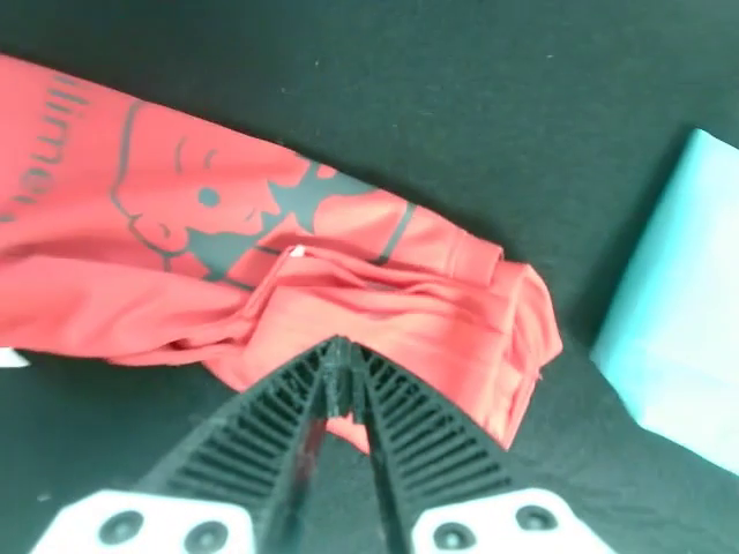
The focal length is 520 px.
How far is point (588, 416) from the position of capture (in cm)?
27.9

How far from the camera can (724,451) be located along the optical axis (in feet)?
0.794

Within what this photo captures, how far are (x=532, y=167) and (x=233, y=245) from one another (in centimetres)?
15.8

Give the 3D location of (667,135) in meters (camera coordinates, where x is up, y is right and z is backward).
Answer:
(0.070, 0.161, -0.279)

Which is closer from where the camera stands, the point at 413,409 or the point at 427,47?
the point at 413,409

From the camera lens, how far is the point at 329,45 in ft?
0.875

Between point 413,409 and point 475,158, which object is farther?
point 475,158

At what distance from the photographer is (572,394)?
0.278m

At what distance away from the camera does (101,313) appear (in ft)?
0.741

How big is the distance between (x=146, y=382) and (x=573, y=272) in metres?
0.227

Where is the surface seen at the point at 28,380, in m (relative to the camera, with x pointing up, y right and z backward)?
(-0.055, -0.165, -0.259)

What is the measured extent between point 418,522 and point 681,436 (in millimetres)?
223

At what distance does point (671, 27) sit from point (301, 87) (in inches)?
7.77

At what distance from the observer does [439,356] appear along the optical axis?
0.236 meters

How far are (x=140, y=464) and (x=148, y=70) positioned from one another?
19.7 cm

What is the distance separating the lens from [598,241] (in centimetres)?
27.8

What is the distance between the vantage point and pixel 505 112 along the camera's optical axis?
27.3 cm

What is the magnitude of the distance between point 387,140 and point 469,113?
1.76 inches

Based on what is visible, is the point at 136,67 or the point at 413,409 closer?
the point at 413,409

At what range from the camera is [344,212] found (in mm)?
253

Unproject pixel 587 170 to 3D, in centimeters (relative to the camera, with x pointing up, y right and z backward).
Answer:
(5.2, 11.7, -27.6)
